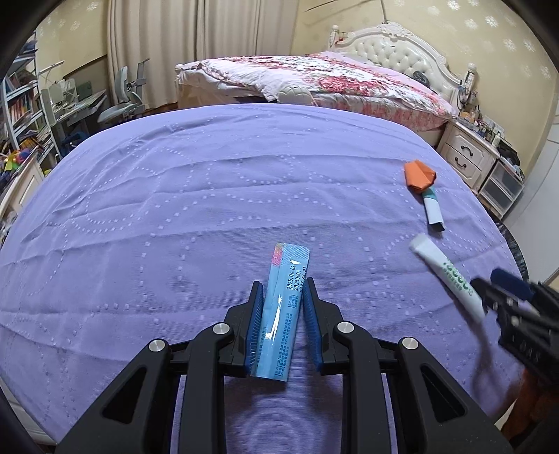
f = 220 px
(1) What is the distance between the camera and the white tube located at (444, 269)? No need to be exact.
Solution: 0.13 meters from the camera.
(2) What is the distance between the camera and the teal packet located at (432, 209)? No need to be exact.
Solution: 0.18 meters from the camera.
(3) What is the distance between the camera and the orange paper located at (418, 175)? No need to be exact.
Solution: 0.21 meters from the camera.
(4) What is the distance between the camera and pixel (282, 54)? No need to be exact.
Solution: 2.27 meters from the camera.
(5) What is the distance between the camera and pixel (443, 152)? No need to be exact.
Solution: 1.34 meters from the camera.
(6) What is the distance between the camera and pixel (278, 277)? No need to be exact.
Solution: 0.12 meters from the camera.
